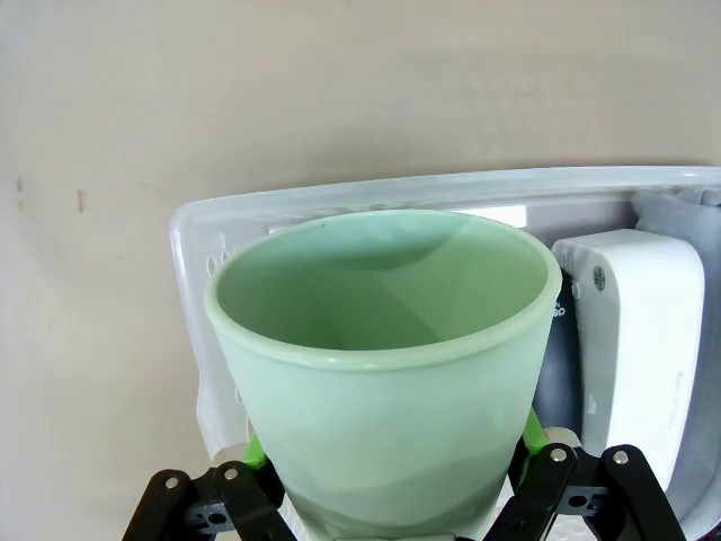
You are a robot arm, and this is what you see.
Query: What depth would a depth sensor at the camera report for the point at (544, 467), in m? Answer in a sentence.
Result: Looking through the camera, the point at (544, 467) is about 0.089 m away.
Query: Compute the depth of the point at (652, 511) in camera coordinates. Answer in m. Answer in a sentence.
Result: From the lens, the point at (652, 511) is about 0.066 m away.
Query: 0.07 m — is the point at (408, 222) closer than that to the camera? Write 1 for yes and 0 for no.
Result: 0
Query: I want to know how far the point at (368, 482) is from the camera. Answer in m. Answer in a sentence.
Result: The estimated depth of the point at (368, 482) from the camera is 0.078 m.
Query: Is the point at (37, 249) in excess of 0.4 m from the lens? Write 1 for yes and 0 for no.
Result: 0
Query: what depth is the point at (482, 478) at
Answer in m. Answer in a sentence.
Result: The distance from the camera to the point at (482, 478) is 0.087 m.
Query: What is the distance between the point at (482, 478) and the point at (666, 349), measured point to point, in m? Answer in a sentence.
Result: The point at (482, 478) and the point at (666, 349) are 0.102 m apart.
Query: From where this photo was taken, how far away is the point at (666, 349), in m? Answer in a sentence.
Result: The z-distance from the camera to the point at (666, 349) is 0.127 m.
